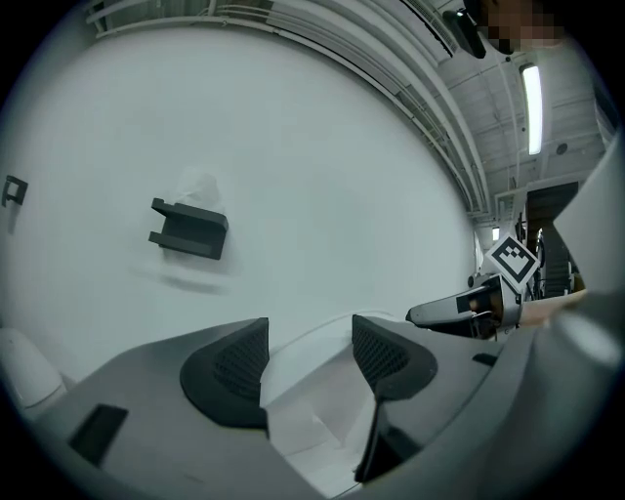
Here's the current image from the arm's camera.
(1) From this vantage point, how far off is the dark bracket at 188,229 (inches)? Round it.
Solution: 12 in
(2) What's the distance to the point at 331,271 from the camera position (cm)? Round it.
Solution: 49 cm
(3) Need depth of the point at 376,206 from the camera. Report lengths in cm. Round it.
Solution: 63 cm
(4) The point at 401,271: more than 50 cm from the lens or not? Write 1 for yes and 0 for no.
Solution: 1
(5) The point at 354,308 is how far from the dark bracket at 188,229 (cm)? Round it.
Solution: 59 cm
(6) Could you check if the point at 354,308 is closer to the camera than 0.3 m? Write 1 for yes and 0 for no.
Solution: 0
